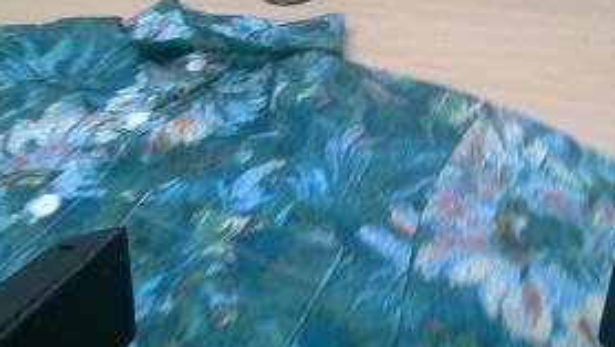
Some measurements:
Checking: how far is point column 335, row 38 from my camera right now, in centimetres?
Roughly 31.0 centimetres from the viewpoint.
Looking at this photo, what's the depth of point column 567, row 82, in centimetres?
Looks like 25.3 centimetres.
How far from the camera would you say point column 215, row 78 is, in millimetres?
I'd estimate 304 millimetres.
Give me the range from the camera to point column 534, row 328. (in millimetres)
I'd estimate 157 millimetres.
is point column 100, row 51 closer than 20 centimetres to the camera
nope
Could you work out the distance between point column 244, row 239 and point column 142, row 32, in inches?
Approximately 7.9 inches.
